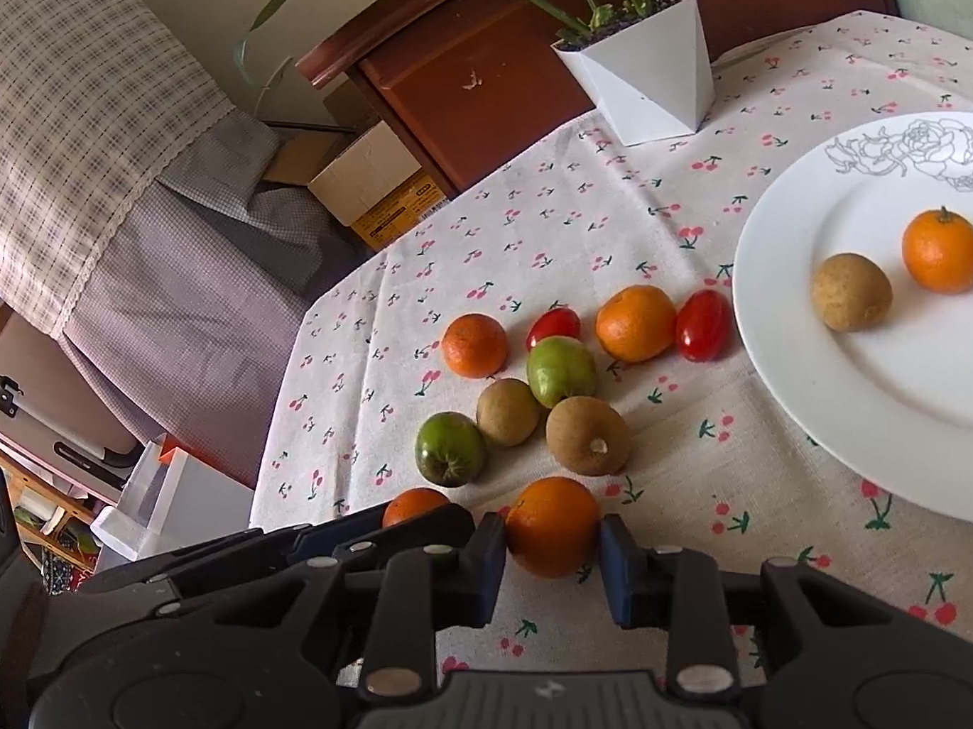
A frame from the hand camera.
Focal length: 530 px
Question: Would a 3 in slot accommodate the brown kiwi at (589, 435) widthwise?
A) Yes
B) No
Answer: A

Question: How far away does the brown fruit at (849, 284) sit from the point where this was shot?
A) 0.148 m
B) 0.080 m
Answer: A

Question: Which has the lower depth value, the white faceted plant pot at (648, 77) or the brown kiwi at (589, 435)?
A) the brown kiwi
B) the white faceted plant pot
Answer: A

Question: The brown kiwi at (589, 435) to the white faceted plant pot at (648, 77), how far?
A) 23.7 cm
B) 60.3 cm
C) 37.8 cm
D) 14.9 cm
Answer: A

